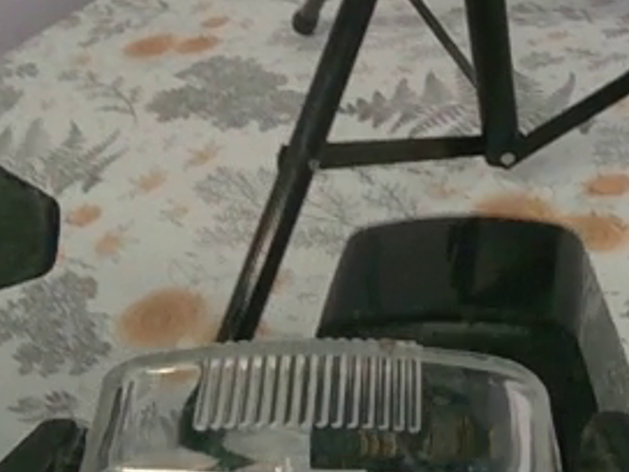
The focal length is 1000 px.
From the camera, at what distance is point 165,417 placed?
3.12 inches

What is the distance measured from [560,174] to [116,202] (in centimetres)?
24.6

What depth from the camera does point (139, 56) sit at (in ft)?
2.391

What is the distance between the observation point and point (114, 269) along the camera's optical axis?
0.515 metres

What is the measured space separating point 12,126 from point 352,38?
0.385 m

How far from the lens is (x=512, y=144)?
1.561 ft

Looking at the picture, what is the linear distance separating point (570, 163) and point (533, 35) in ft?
0.506

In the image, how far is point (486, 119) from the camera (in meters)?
0.472

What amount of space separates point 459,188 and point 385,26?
0.219 metres

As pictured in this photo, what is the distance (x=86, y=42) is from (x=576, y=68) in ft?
1.267

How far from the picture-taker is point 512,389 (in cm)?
8.0

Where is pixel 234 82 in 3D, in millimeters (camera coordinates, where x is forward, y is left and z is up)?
(664, 54, 105)

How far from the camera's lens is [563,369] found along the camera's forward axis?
13.8 centimetres

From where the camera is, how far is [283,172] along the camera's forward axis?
0.358 metres

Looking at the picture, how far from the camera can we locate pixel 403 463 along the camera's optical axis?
76 mm

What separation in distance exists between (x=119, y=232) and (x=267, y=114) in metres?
0.130

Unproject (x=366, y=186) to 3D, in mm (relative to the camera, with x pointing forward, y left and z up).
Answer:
(533, -28, 28)

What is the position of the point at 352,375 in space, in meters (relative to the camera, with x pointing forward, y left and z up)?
(0.079, -0.003, -0.011)
